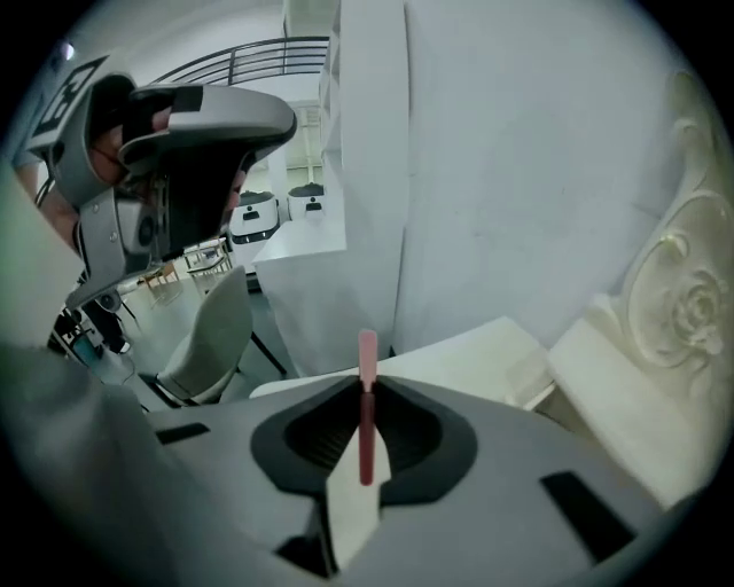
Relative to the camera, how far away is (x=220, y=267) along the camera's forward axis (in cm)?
219.5

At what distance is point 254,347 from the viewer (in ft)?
3.73

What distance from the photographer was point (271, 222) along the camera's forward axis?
5.222 ft

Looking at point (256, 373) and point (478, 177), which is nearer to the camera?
point (478, 177)

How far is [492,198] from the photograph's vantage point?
0.937 ft

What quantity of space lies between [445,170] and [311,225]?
0.93m

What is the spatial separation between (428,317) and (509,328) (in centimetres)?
34.7

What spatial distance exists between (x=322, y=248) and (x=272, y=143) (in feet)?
1.91

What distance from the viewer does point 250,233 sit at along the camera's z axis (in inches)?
59.85

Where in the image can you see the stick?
(368, 355)

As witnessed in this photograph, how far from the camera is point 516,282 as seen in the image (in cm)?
27.0

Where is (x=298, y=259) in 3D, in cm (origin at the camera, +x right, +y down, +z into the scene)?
(-24.9, -11.0, 60.3)

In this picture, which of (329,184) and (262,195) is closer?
(329,184)

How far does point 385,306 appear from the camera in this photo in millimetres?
836

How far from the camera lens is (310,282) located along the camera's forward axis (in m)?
0.66

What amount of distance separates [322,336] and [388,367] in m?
0.66

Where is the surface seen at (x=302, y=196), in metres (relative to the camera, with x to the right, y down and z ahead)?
(-0.671, -0.968, 1.605)

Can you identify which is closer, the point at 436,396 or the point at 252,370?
the point at 436,396
